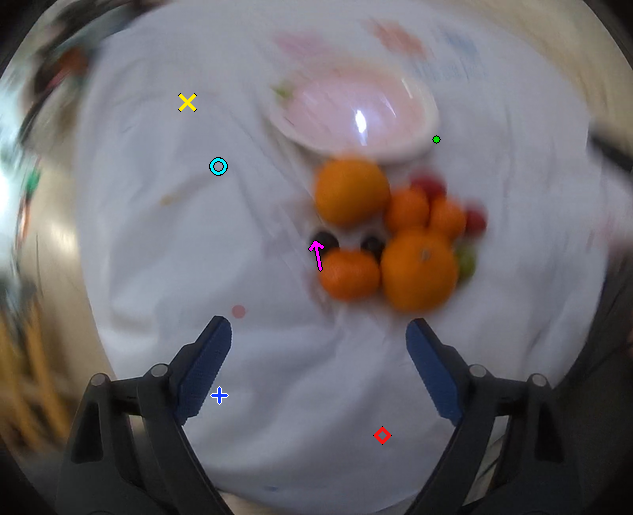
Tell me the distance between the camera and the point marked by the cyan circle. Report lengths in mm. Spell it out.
two hundred thirteen millimetres

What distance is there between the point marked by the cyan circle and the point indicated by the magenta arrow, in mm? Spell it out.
one hundred twenty-two millimetres

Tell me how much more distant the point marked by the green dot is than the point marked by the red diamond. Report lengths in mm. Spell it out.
ninety-four millimetres

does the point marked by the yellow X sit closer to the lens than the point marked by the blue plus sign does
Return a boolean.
false

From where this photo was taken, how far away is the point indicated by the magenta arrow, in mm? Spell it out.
one hundred ninety-six millimetres

